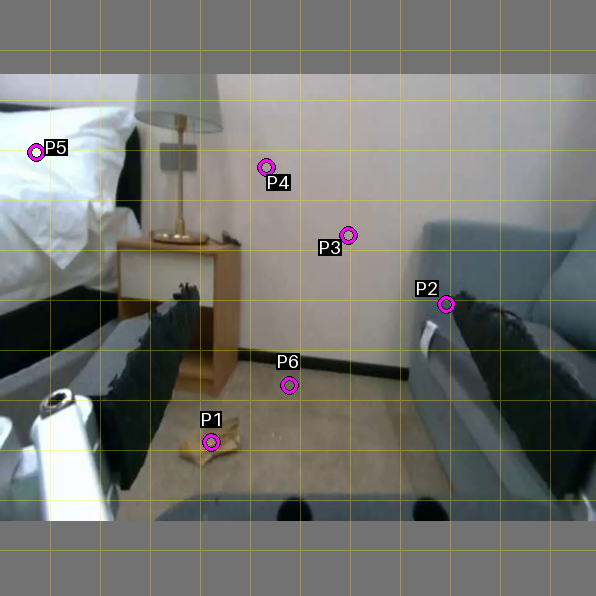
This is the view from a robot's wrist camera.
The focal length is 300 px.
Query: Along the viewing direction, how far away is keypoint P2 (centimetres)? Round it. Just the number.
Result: 117
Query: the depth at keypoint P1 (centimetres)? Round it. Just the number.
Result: 90
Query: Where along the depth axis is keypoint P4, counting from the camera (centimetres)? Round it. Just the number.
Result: 137
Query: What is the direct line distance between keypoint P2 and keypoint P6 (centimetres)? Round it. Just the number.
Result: 69
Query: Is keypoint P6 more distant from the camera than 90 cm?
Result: yep
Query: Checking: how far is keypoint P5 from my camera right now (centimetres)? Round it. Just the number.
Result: 112
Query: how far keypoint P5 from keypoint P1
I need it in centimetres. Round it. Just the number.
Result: 105
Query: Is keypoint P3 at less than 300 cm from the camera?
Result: yep
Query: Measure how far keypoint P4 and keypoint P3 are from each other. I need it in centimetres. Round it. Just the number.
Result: 44
